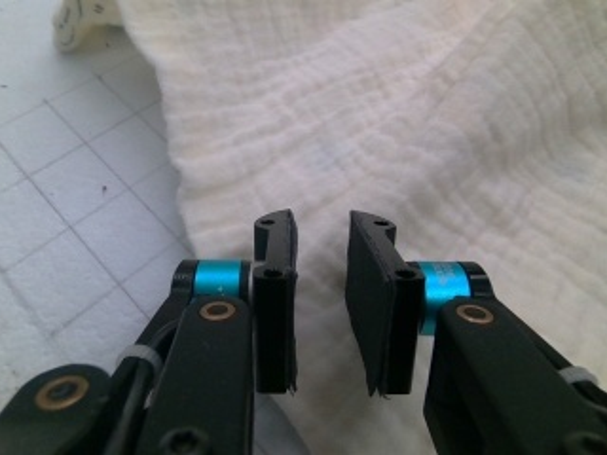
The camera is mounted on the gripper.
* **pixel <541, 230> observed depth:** 13 centimetres
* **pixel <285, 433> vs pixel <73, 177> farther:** pixel <73, 177>
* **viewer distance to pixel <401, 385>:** 8 centimetres
